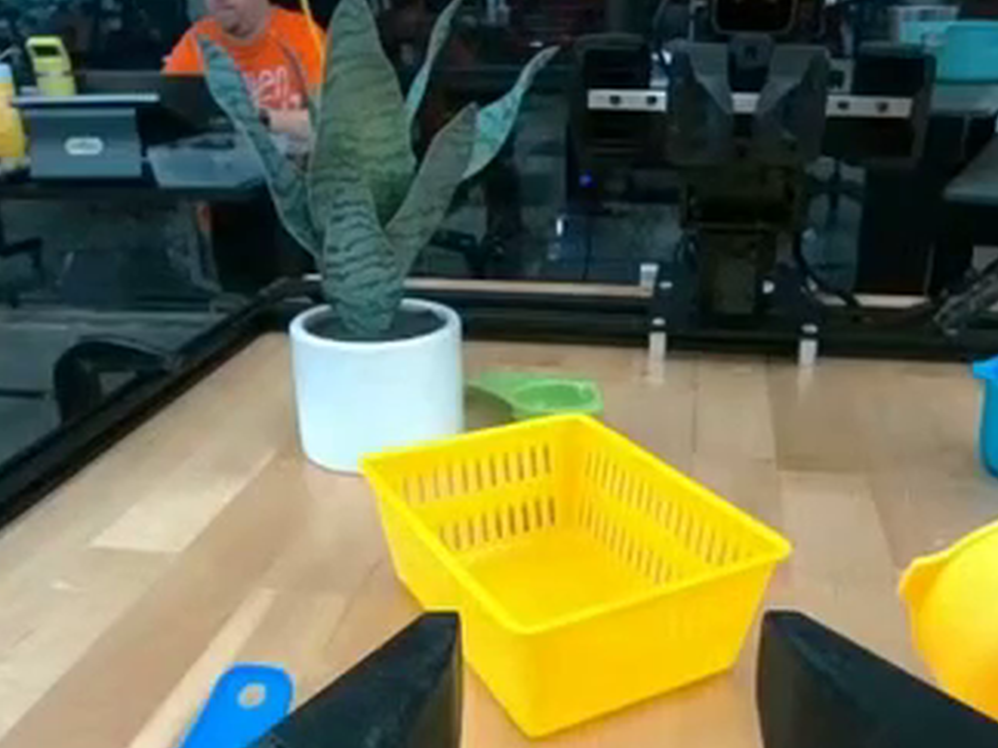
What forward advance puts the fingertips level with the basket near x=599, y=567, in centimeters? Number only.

31.2

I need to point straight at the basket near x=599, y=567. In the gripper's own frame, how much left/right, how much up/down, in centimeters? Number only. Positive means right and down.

2.7, 13.7

